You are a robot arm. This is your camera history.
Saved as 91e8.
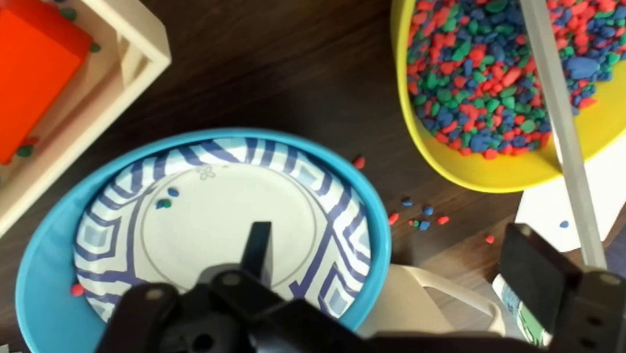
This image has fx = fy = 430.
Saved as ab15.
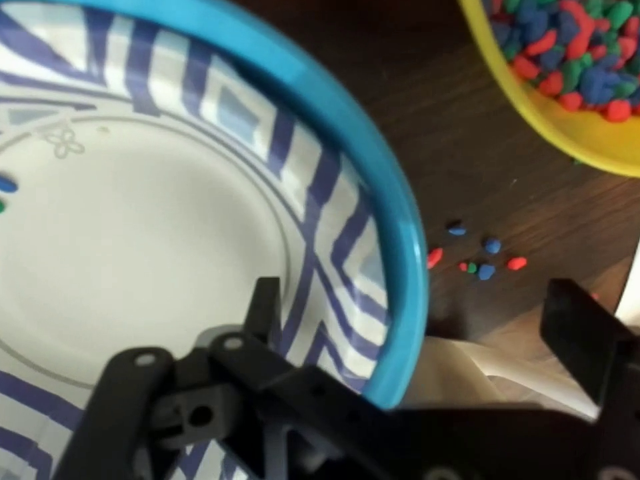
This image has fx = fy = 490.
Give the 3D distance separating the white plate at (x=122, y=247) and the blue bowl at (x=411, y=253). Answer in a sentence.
The distance separating the white plate at (x=122, y=247) and the blue bowl at (x=411, y=253) is roughly 0.094 metres.
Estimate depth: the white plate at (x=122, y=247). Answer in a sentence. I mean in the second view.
As far as I can tell, the white plate at (x=122, y=247) is 0.158 metres from the camera.
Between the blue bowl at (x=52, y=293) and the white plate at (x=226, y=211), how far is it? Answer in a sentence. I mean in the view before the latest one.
The distance from the white plate at (x=226, y=211) to the blue bowl at (x=52, y=293) is 0.095 metres.
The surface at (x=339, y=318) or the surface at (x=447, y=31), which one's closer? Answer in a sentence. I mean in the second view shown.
Of the surface at (x=447, y=31) and the surface at (x=339, y=318), nearest the camera position is the surface at (x=339, y=318).
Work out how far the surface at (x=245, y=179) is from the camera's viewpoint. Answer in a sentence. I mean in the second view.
The scene depth at the surface at (x=245, y=179) is 0.149 metres.
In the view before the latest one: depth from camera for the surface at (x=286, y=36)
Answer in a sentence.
From the lens, the surface at (x=286, y=36) is about 0.221 metres away.
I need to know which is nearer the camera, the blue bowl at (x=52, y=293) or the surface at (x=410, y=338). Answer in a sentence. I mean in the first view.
Between the blue bowl at (x=52, y=293) and the surface at (x=410, y=338), the one more in the foreground is the surface at (x=410, y=338).
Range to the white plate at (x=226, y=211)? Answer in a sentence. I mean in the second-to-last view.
The camera is separated from the white plate at (x=226, y=211) by 0.248 metres.
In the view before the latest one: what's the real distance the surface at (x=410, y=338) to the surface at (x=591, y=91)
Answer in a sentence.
In the real scene, the surface at (x=410, y=338) and the surface at (x=591, y=91) are separated by 0.229 metres, point to point.
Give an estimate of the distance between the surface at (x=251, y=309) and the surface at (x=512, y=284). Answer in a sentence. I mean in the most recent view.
The 3D distance between the surface at (x=251, y=309) and the surface at (x=512, y=284) comes to 0.151 metres.
